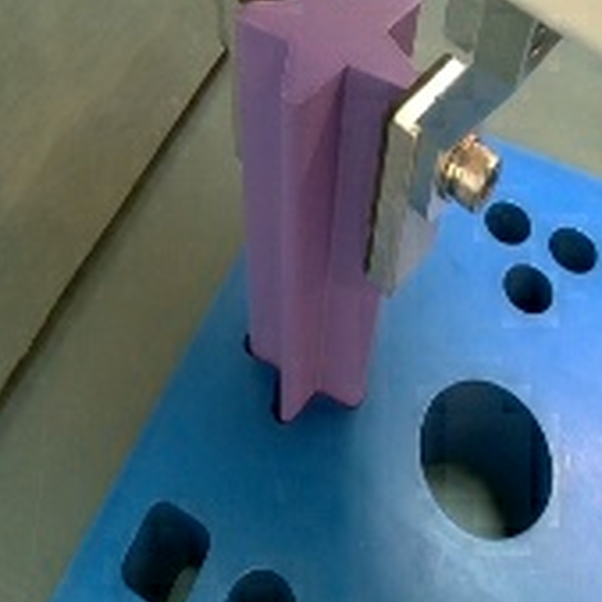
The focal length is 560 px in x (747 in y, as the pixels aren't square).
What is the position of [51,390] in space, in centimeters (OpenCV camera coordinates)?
(-12.0, 3.2, 26.5)

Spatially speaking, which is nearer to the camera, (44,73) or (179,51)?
(44,73)

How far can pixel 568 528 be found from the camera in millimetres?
177

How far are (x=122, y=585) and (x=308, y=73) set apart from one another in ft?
0.423

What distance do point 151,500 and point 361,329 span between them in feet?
0.271

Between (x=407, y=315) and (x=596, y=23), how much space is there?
6.00 inches

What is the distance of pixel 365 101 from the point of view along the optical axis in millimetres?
121

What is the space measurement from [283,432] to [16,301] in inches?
5.99

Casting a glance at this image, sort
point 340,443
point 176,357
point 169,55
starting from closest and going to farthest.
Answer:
point 340,443
point 176,357
point 169,55

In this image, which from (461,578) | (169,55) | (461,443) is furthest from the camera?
(169,55)

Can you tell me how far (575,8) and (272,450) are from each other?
0.147m

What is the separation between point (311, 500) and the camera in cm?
18.3

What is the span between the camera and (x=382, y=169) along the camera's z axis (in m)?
0.120

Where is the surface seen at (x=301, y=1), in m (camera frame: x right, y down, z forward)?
(0.000, -0.052, 0.129)

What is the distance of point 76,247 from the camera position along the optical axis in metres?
0.289

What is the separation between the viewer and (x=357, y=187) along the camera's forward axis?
13.4 cm

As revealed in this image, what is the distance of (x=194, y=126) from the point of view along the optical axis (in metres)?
0.350

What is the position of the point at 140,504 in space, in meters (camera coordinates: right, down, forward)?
(-0.053, 0.051, 0.184)

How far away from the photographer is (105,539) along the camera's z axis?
0.585ft

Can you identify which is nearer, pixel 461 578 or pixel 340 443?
pixel 461 578

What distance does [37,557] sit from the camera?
0.227 meters

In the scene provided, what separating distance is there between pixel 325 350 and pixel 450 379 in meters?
0.053

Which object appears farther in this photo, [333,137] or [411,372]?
[411,372]
